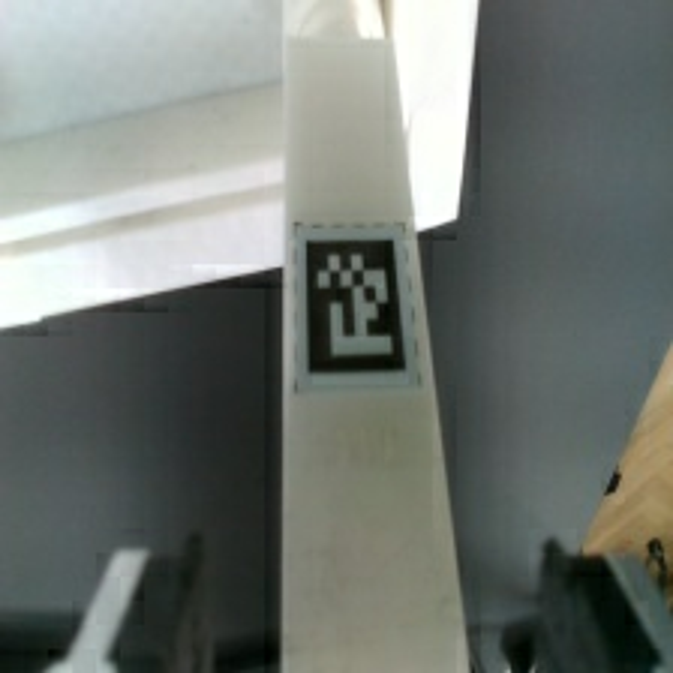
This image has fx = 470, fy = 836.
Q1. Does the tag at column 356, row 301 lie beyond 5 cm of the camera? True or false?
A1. true

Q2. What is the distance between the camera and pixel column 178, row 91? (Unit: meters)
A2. 0.188 m

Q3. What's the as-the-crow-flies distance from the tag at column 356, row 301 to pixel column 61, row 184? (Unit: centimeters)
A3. 13.0 cm

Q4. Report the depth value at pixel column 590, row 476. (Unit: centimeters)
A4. 37.3 cm

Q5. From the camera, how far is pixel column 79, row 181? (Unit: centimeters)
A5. 17.9 cm

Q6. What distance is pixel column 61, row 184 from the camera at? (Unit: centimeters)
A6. 17.9 cm

